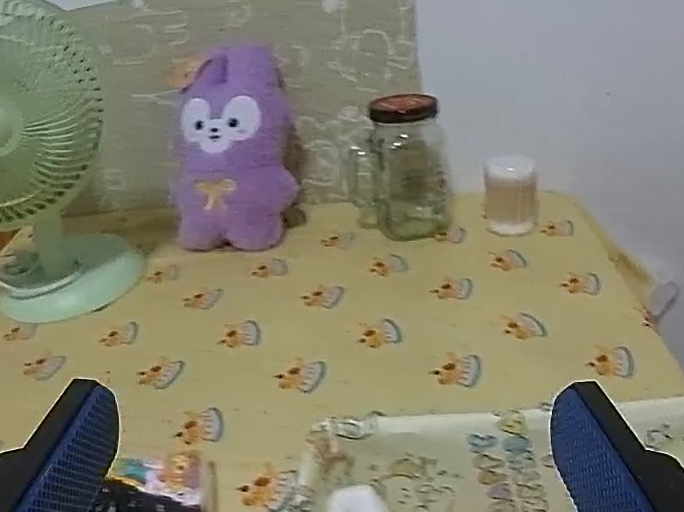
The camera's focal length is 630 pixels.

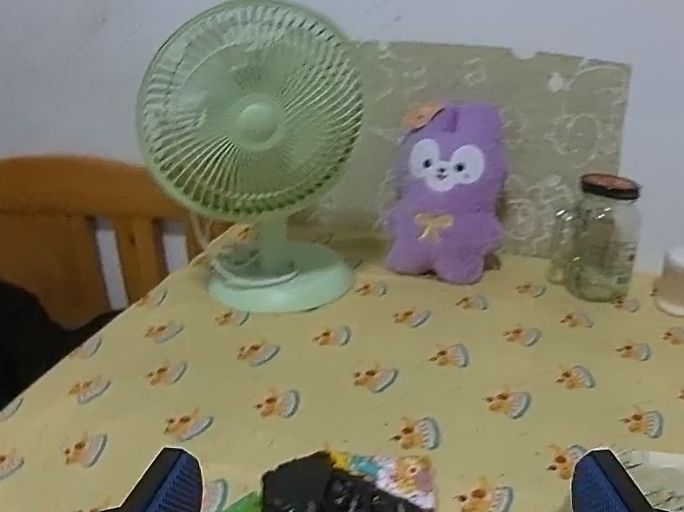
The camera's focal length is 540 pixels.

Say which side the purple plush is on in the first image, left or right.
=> Left
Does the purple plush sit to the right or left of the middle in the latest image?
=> Right
